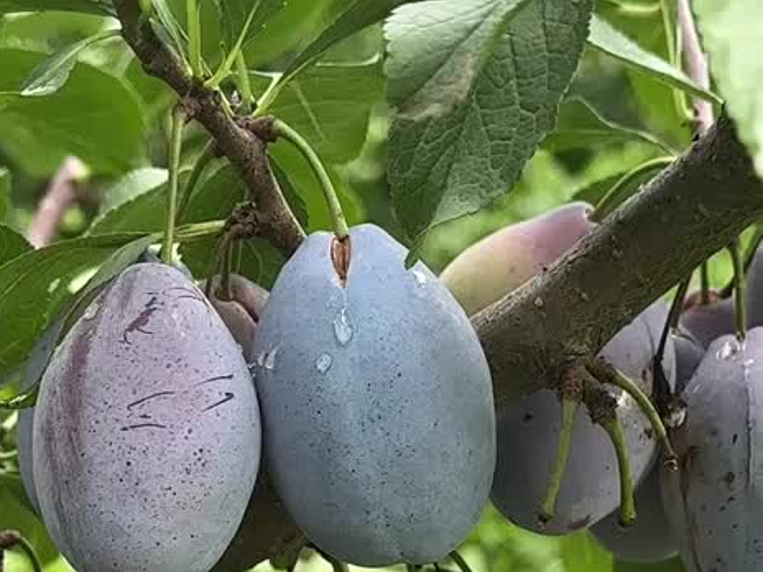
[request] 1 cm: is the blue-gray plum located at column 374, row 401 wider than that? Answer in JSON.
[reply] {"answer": true}
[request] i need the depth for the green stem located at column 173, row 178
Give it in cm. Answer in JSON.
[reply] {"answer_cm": 37.2}
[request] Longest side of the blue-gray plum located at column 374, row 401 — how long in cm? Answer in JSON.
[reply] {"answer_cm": 4.8}
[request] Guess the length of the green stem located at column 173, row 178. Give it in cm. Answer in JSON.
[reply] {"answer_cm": 2.3}
